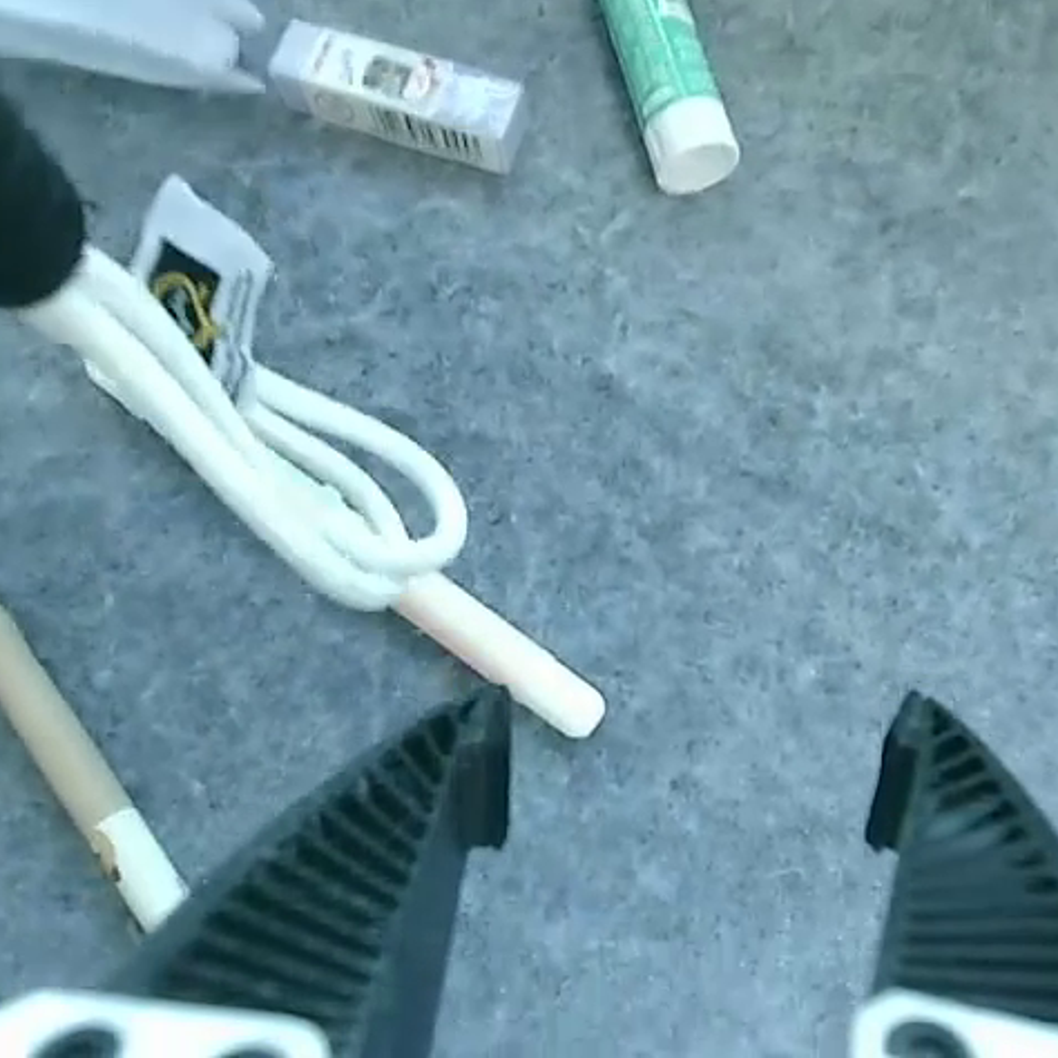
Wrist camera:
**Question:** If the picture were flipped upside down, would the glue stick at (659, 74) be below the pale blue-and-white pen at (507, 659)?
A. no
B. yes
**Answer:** B

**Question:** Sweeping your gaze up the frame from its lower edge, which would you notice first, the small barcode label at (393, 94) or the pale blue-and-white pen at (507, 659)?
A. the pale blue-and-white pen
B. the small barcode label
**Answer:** A

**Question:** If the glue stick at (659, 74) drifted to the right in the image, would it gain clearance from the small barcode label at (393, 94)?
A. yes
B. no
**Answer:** A

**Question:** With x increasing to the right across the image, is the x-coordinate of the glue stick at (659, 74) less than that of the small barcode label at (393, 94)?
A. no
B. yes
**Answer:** A

